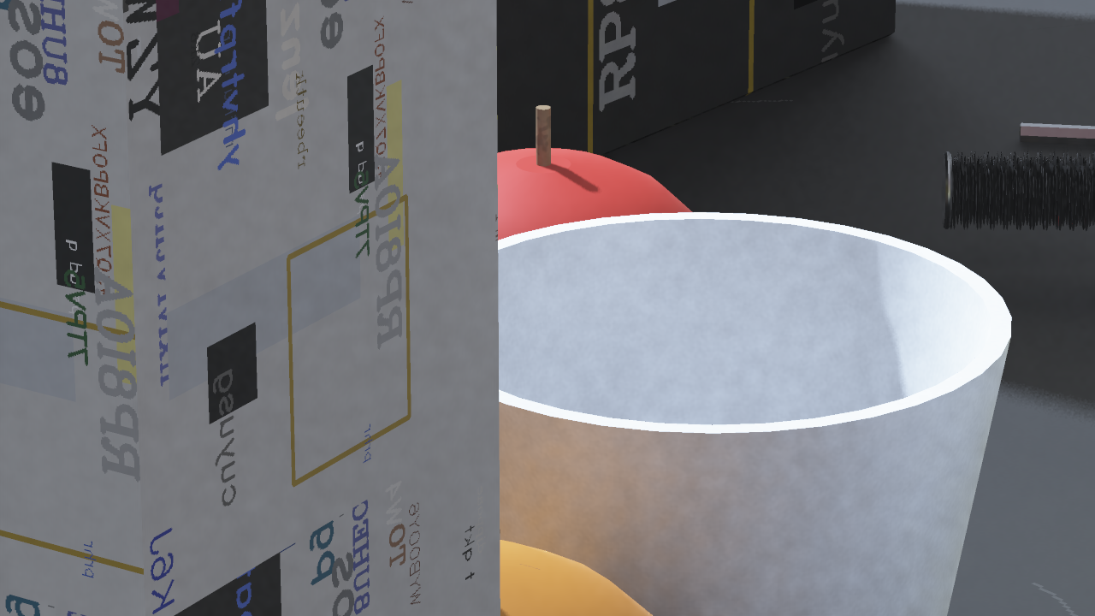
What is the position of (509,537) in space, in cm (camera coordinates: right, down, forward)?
(-0.5, 3.3, 65.0)

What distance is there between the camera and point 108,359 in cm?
44.7

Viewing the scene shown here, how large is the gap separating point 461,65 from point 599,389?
0.743ft

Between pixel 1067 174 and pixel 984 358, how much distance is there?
0.815 ft

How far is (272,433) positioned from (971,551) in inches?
12.76

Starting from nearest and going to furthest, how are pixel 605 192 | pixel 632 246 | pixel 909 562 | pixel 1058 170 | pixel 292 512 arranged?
1. pixel 292 512
2. pixel 909 562
3. pixel 632 246
4. pixel 605 192
5. pixel 1058 170

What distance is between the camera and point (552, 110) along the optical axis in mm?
947

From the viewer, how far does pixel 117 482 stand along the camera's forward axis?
0.451 metres

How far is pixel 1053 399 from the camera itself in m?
0.838

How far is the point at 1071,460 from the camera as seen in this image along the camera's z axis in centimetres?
81.2

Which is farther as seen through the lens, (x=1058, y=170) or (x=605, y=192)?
(x=1058, y=170)

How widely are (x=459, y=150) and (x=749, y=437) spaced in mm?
148

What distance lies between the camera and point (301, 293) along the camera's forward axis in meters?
0.468

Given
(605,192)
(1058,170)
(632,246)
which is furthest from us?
(1058,170)

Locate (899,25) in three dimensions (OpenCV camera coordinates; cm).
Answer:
(8.1, -6.5, 105.1)

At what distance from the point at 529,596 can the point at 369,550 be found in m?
0.108

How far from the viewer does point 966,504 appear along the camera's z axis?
0.663 meters

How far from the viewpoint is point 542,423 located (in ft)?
2.080

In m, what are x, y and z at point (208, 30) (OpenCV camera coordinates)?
(-0.033, -0.027, 0.445)

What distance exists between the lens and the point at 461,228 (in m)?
0.492

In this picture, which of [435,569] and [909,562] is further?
[909,562]

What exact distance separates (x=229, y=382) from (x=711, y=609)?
0.634 feet

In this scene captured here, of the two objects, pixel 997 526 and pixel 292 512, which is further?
pixel 997 526
